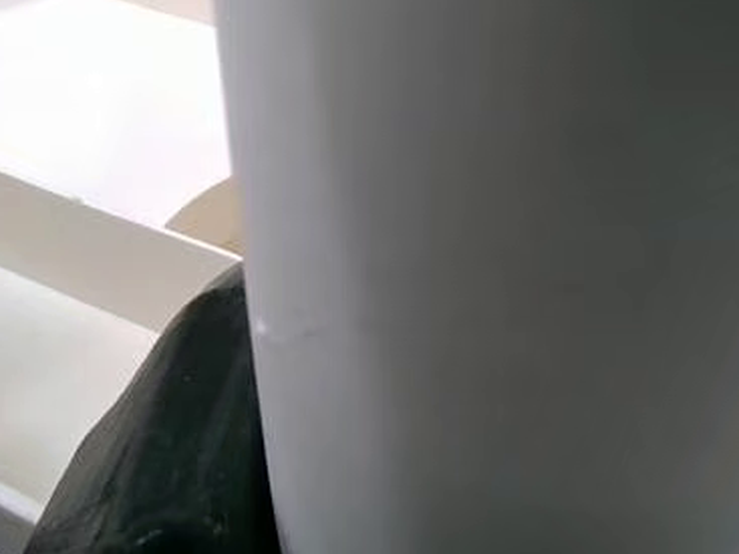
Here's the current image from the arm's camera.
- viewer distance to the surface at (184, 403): 64 mm.
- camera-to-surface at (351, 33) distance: 45 mm.
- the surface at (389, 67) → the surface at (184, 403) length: 32 mm.
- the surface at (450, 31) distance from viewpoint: 42 mm.
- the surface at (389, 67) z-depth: 45 mm.
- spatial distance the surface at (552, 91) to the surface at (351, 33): 12 mm.
